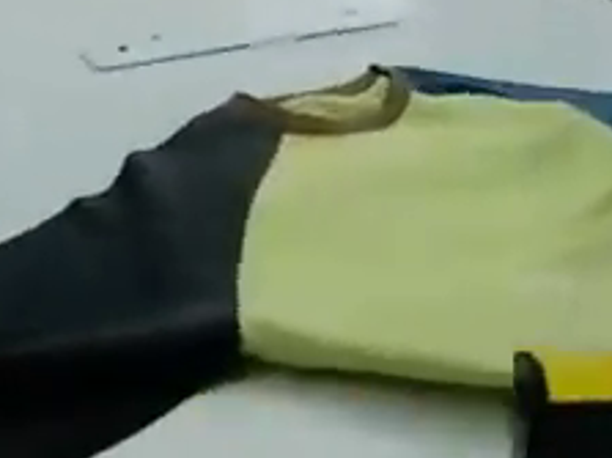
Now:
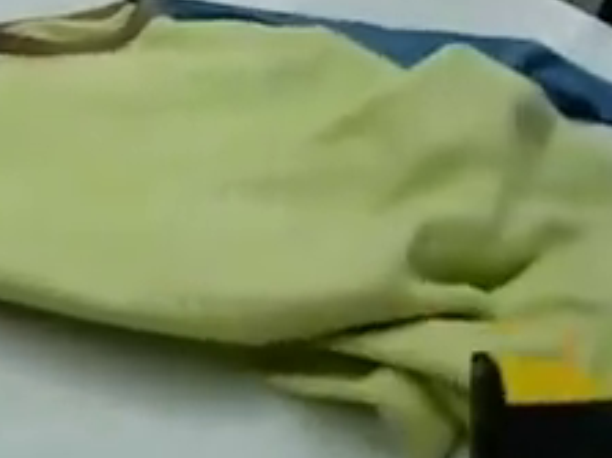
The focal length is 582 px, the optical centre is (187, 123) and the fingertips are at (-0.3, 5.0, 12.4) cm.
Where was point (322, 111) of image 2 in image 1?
[589, 186]
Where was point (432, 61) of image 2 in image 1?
out of view
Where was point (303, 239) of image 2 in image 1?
[605, 302]
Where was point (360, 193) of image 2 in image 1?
out of view
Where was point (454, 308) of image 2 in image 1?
out of view
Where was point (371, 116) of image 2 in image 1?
out of view
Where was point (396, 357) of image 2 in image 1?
out of view
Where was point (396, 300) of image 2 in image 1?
out of view
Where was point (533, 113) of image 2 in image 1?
out of view
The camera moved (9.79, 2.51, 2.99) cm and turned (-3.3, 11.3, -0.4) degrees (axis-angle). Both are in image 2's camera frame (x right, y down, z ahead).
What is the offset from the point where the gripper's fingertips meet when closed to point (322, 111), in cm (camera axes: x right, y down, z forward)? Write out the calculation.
Same point in image 1: (589, 186)
Lens distortion: too large to triangulate
Depth ≈ 29.2 cm
Right of the camera = (x - centre x) · depth / focal length = (322 - 187) · 29.2 / 582 = 6.8 cm
Down from the camera = (y - centre y) · depth / focal length = (111 - 123) · 29.2 / 582 = -0.6 cm
From the fingertips = (right, down, depth) - fingertips = (6.8, -0.6, 29.2) - (-0.3, 5.0, 12.4) = (7.1, -5.6, 16.8) cm
Between the fingers? no
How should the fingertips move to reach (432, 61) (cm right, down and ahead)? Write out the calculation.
Same point in image 1: out of view, so can't triangulate
Depth ≈ 25.9 cm
Right of the camera ≈ 11.6 cm
Down from the camera ≈ -3.0 cm
From the fingertips = (right, down, depth) - fingertips = (11.6, -3.0, 25.9) - (-0.3, 5.0, 12.4) = (11.9, -8.0, 13.5) cm
Between the fingers? no
